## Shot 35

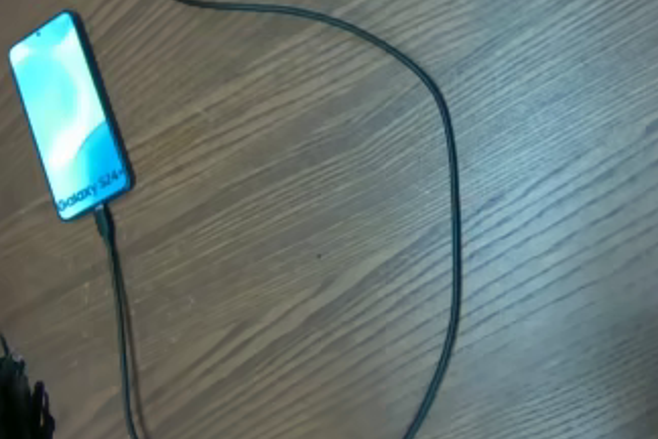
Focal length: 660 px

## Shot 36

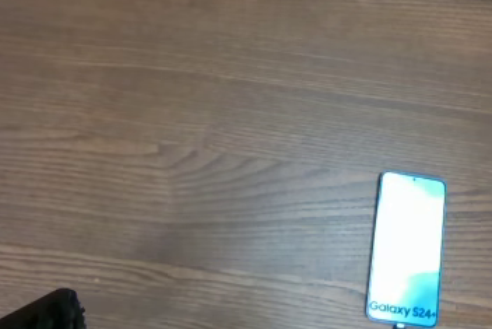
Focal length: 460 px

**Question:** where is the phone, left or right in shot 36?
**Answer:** Right.

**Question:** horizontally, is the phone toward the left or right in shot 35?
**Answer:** Left.

